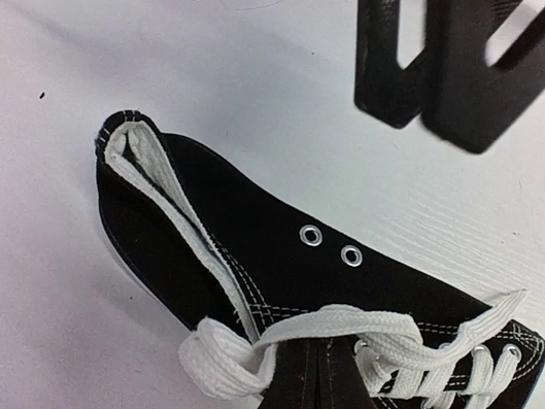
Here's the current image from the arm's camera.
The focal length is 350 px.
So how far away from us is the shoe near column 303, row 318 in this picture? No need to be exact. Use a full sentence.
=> Measured from the camera, the shoe near column 303, row 318 is 87 millimetres away.
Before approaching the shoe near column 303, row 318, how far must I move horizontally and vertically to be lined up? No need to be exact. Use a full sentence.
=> The lateral and vertical move bringing the gripper in line with the shoe near column 303, row 318 is 5 millimetres left and 11 millimetres up.
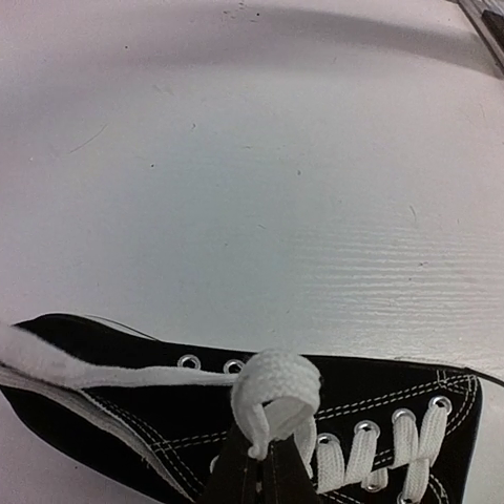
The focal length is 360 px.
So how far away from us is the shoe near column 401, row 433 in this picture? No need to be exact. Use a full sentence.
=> Measured from the camera, the shoe near column 401, row 433 is 108 millimetres away.
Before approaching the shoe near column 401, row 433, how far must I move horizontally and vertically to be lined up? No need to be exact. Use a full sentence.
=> The lateral and vertical move bringing the gripper in line with the shoe near column 401, row 433 is 48 millimetres right and 19 millimetres down.
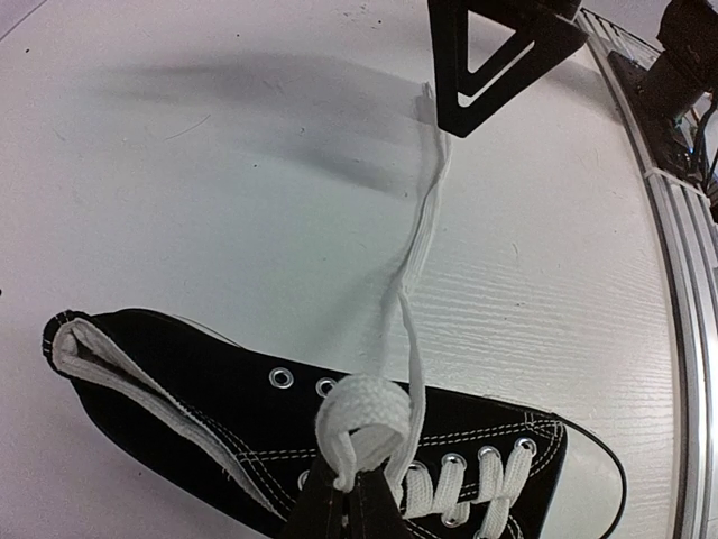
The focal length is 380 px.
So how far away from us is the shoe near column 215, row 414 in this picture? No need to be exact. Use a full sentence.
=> Measured from the camera, the shoe near column 215, row 414 is 117 millimetres away.
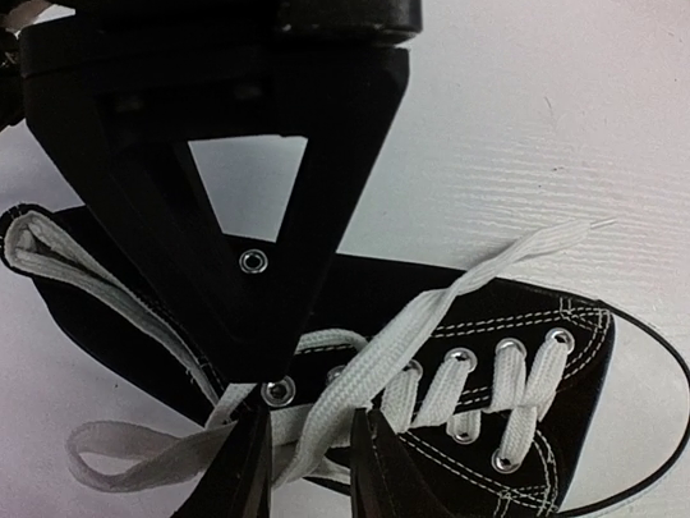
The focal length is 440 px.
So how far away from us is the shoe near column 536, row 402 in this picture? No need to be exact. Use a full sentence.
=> Measured from the camera, the shoe near column 536, row 402 is 104 millimetres away.
